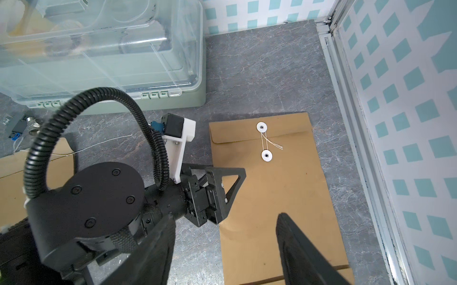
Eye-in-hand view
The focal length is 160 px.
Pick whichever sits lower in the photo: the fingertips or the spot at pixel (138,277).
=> the spot at pixel (138,277)
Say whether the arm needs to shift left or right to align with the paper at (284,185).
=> right
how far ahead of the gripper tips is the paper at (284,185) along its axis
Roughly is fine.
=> 8 in
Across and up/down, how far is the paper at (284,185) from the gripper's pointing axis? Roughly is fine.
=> 5 in to the right, 6 in down
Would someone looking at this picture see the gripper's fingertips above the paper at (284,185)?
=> no
